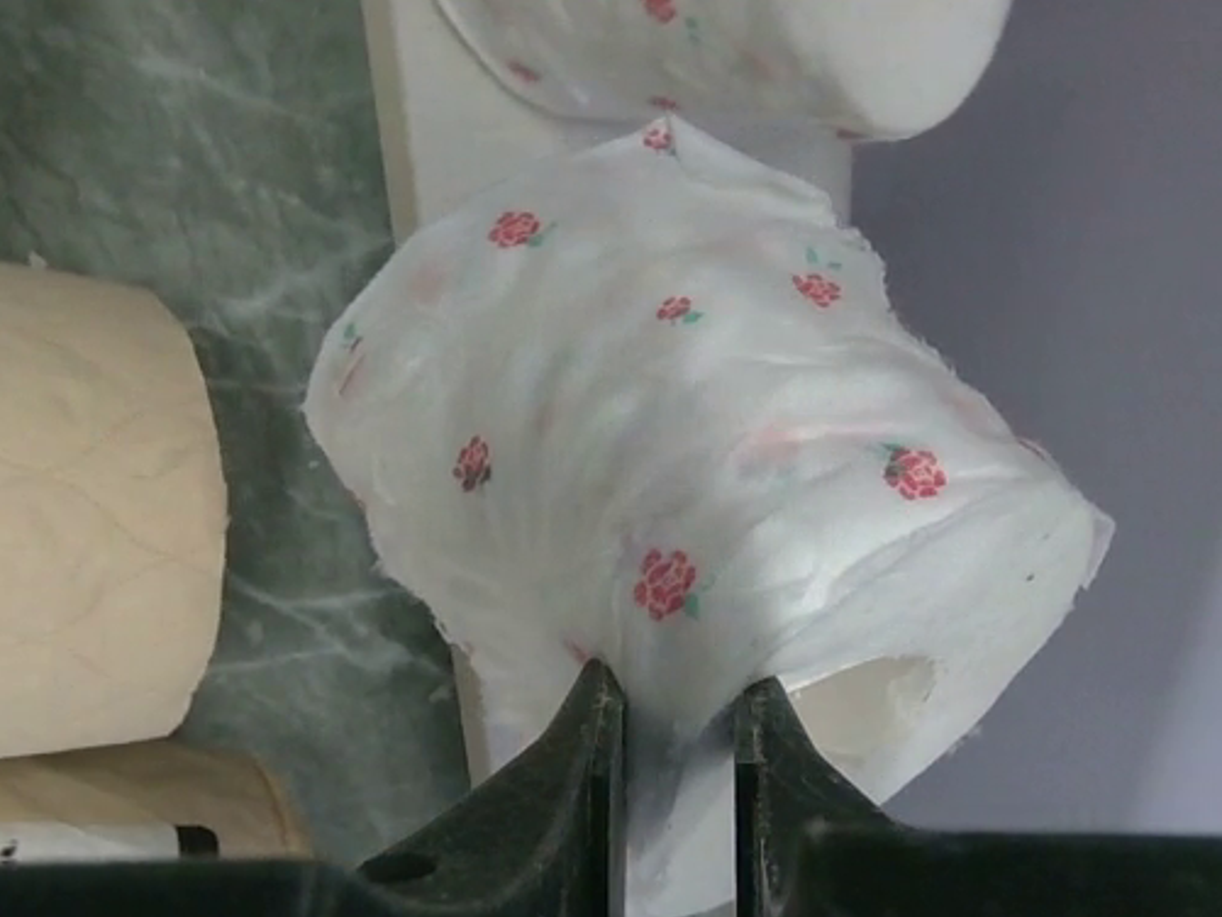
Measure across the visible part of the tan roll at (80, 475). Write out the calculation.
Actual size ≈ 10.3 cm
Endpoints: (80, 279), (80, 747)
Size in the image = 747 - 279 = 468 px
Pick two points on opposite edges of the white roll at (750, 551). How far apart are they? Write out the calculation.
Actual size ≈ 13.2 cm
Endpoints: (506, 185), (904, 781)
Size in the image = sqrt((904 - 506)^2 + (781 - 185)^2) = 717 px
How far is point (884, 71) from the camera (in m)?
0.215
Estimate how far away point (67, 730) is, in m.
0.200
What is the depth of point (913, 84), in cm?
22.1
